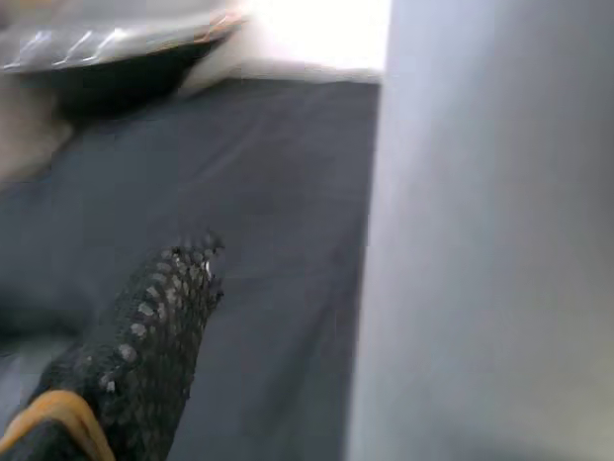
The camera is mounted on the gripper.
How far into the scene is the surface at column 296, row 253, counting from the camera?
0.309 m

From where the camera sits, does the surface at column 117, row 411 lie nearer than the surface at column 166, row 192? Reply YES or NO.
YES

Looking at this photo, what's the depth of the surface at column 283, row 409?
0.214 m

How much farther from the camera is the surface at column 611, row 160 than the surface at column 184, row 395?
0.021 m

Is the surface at column 116, row 154 in excess of 0.17 m from the lens? Reply YES or NO.
YES

